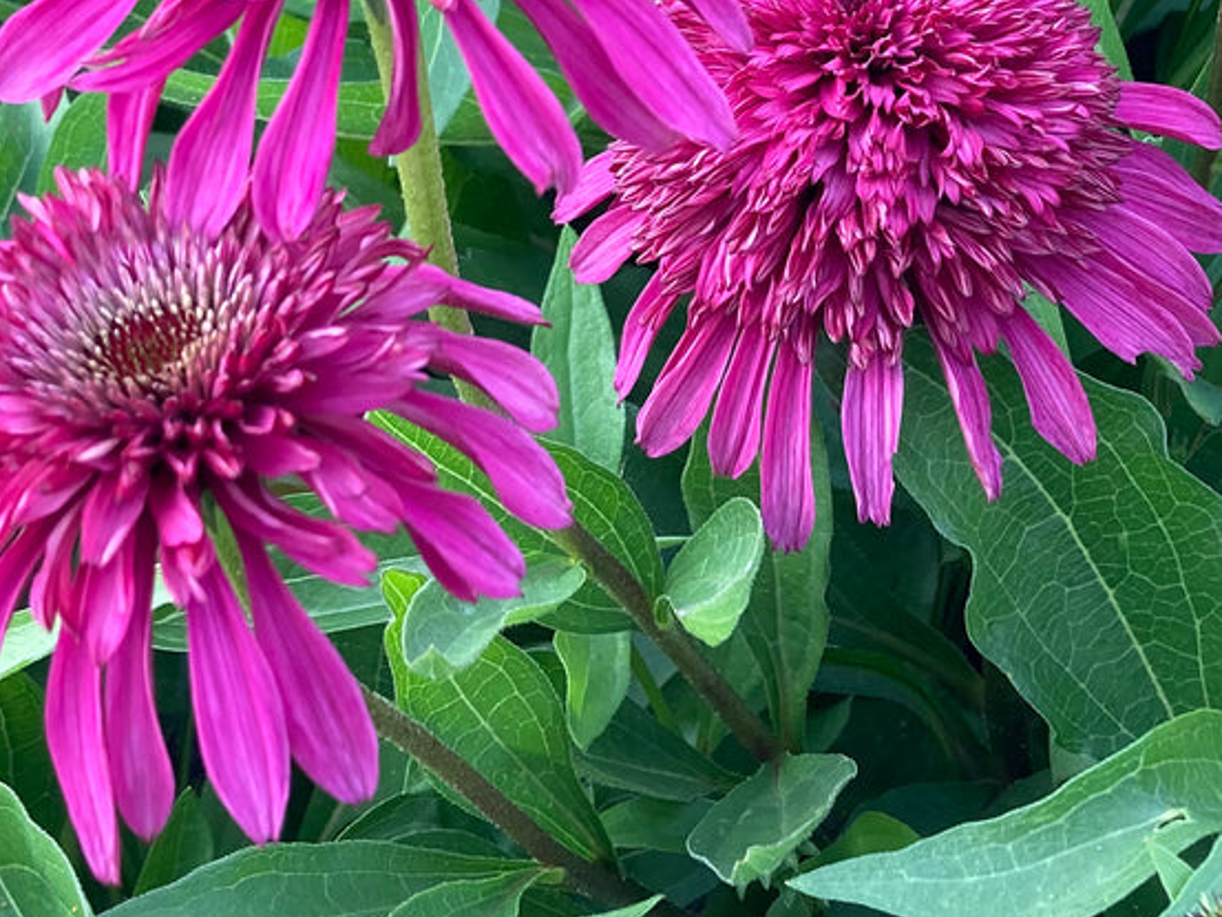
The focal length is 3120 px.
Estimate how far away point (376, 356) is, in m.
0.365
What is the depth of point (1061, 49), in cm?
43.6
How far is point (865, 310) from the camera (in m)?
0.428
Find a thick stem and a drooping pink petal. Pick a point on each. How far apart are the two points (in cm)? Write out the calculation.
Thick stem: pixel (418, 164), depth ≈ 39.5 cm
Drooping pink petal: pixel (138, 721), depth ≈ 36.5 cm
Gap across the image ≈ 7.3 cm
Depth gap = 39.5 - 36.5 = 3.0 cm
Total distance = sqrt(gap across the image^2 + depth gap^2) = sqrt(7.3^2 + 3.0^2) = 7.9 cm
